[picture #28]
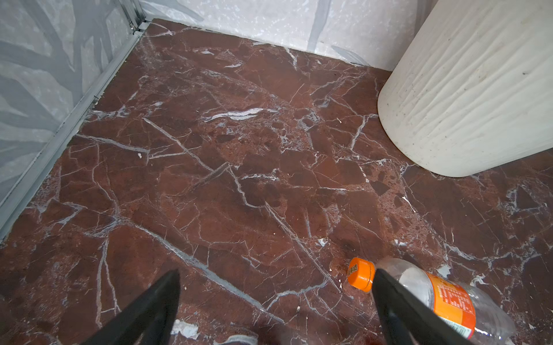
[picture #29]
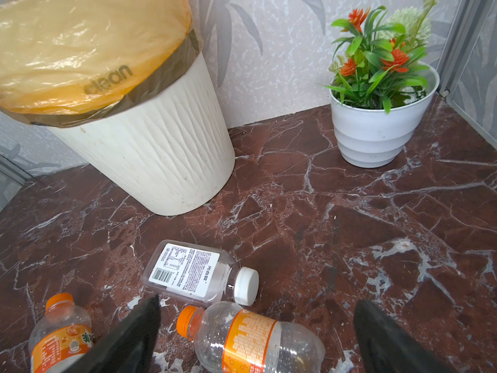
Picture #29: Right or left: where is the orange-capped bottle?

left

